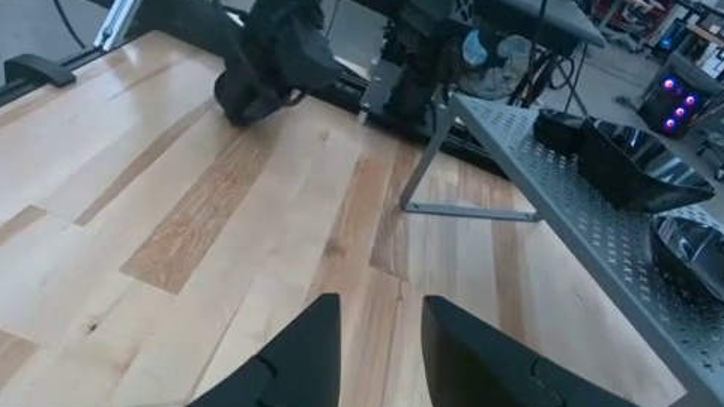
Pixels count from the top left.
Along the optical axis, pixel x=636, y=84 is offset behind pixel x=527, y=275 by 418.7 centimeters.
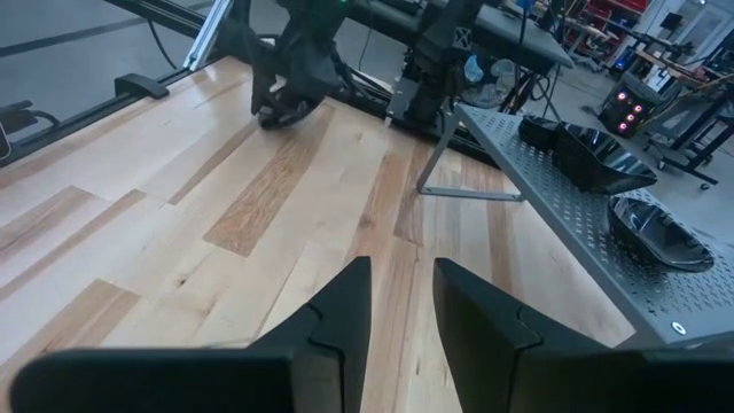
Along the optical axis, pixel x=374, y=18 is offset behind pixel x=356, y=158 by 56.8 centimeters.
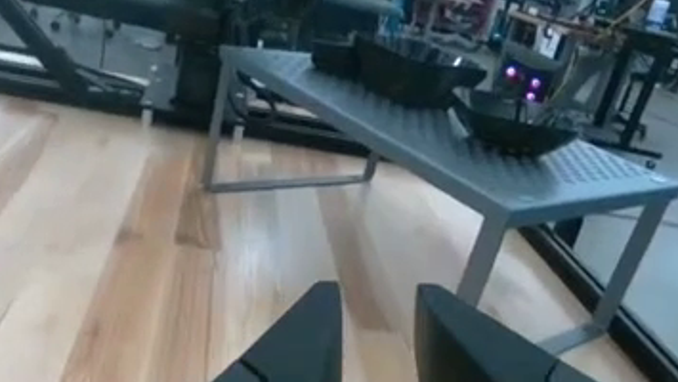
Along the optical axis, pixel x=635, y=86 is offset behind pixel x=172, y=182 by 410.8 centimeters.
